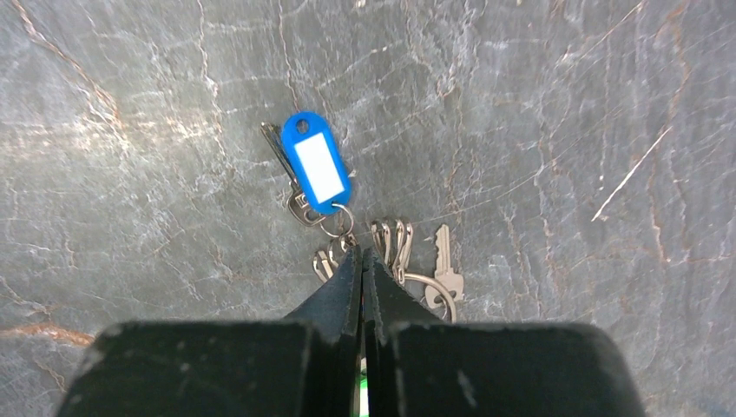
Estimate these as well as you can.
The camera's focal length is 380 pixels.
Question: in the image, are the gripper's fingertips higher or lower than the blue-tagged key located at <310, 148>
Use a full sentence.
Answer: In the image, the gripper's fingertips appear lower than the blue-tagged key located at <310, 148>.

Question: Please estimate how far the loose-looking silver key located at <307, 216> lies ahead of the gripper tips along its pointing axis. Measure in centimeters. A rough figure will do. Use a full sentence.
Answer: Looking down the gripper's axis, the fingertips are behind the loose-looking silver key located at <307, 216> by 3 centimeters.

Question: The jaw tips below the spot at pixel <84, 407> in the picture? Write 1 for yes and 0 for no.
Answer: 0.

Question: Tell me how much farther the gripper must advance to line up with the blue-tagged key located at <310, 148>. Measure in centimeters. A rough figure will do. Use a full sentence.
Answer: In the pointing direction, the distance still to close between the jaws and the blue-tagged key located at <310, 148> is 4 centimeters.

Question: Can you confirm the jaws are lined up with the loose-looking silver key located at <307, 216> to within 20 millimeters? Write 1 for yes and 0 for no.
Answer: 0

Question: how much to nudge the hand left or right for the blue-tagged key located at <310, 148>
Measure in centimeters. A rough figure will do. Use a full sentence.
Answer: To line the gripper up with the blue-tagged key located at <310, 148>, it needs to move 2 centimeters to the left.

